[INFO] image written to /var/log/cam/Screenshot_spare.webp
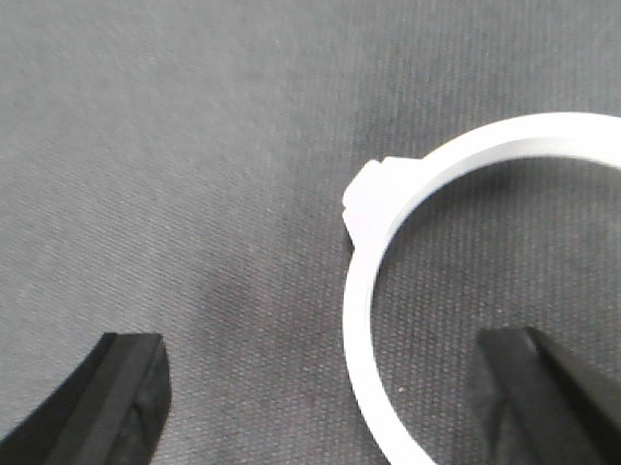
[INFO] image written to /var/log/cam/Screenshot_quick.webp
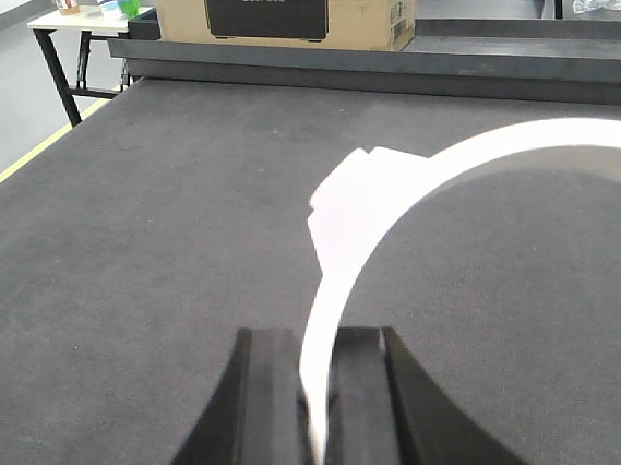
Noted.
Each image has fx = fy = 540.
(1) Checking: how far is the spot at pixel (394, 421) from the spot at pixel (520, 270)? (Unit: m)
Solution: 0.572 m
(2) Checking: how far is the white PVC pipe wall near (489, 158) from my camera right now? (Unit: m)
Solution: 0.109 m
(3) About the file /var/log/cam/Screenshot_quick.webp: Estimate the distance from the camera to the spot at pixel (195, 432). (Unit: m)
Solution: 0.082 m
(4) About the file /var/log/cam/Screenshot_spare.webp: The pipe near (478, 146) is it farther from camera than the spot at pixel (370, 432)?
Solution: No
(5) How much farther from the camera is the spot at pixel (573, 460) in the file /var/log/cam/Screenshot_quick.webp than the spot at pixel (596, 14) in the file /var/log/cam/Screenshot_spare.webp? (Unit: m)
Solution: 0.249 m
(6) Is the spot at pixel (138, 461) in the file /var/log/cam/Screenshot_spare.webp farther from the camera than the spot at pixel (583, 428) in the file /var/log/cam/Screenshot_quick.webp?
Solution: No
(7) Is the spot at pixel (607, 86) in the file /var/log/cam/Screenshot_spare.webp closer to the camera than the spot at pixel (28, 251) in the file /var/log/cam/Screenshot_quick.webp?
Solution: Yes
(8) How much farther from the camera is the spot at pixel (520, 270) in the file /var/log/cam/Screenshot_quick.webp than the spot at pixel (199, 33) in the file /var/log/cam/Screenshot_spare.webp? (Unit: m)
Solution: 0.387 m
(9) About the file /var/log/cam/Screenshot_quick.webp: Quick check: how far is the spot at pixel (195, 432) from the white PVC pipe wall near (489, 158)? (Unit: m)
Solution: 0.075 m
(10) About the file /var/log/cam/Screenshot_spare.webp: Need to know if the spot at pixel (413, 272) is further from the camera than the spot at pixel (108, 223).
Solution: No
